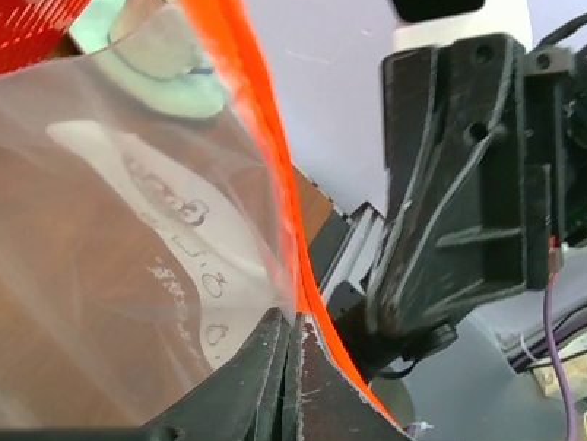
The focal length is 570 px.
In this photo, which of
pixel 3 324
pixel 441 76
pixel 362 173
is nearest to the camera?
pixel 441 76

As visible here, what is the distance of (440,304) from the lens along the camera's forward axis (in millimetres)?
195

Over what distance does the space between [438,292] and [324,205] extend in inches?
21.17

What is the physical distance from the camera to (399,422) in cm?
53.5

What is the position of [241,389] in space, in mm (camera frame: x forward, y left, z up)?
(93, 8, -28)

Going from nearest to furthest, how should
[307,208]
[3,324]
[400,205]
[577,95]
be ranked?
[400,205]
[577,95]
[3,324]
[307,208]

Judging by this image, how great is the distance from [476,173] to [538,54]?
5.3cm

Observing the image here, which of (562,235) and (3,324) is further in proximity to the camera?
(3,324)

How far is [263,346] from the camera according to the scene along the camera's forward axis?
0.114 meters

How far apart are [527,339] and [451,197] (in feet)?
2.154

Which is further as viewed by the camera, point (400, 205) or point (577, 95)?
point (577, 95)

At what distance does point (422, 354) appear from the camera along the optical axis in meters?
0.455

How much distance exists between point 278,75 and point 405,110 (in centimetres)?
55.0

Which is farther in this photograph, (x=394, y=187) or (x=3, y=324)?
(x=3, y=324)

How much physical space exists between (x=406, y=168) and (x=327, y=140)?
0.563m

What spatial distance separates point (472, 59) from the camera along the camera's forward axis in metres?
0.214

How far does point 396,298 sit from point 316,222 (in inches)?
20.25

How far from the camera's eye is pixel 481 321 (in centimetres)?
79.0

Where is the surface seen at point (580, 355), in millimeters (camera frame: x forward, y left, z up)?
(712, -372, -175)

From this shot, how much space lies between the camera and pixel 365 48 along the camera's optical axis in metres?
0.701

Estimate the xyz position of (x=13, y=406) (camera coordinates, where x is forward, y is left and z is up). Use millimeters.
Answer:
(327, 158, -106)

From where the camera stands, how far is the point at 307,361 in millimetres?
106

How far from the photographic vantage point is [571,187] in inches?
12.49
